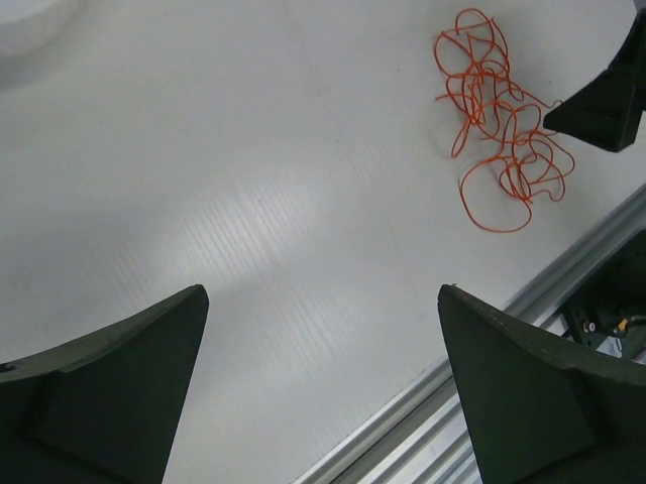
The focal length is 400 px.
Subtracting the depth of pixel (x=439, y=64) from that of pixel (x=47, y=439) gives -32 centimetres.
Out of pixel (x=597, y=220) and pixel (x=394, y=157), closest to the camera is pixel (x=394, y=157).
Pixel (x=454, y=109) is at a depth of 39 centimetres.
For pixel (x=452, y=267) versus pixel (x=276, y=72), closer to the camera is pixel (x=276, y=72).
